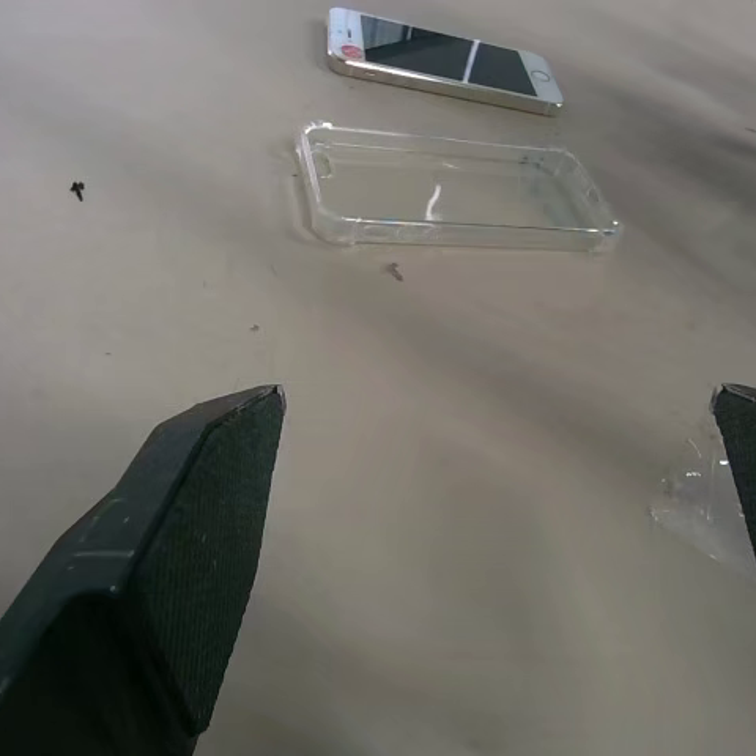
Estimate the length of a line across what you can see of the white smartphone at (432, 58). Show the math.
Physical size: about 11.6 cm
Endpoints: (327, 38), (554, 83)
Size in pixels = sqrt((554 - 327)^2 + (83 - 38)^2) = 231 px
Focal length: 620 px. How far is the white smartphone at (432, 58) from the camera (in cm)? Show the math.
Distance from the camera = focal length * physical size / size in pixels = 620 * 11.6 / 231 = 31.1 cm
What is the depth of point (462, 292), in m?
0.210
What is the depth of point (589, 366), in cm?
19.7
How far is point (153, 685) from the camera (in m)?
0.060
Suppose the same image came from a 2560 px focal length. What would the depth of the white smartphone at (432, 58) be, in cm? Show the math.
Distance from the camera = focal length * physical size / size in pixels = 2560 * 11.6 / 231 = 128.6 cm
